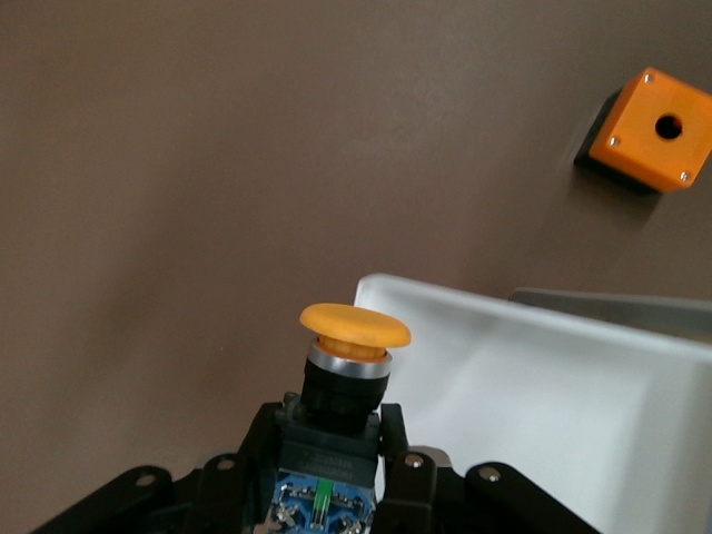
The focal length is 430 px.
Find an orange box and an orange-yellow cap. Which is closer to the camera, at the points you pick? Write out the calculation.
Orange box: at (651, 128), depth ≈ 34.9 cm
Orange-yellow cap: at (352, 333), depth ≈ 14.0 cm
Depths: 14.0 < 34.9
Closer to the camera: orange-yellow cap
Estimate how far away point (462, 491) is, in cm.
10.9
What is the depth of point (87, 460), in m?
0.451
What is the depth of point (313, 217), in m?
0.430
